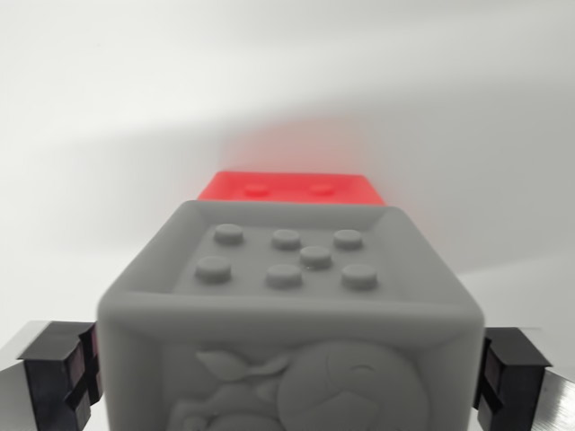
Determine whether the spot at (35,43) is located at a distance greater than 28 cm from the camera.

nope

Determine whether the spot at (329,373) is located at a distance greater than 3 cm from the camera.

yep

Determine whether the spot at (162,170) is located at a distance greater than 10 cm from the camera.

yep

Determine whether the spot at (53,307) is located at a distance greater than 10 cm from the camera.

yep

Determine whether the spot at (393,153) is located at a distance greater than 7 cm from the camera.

yep

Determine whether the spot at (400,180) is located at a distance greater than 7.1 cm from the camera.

yep

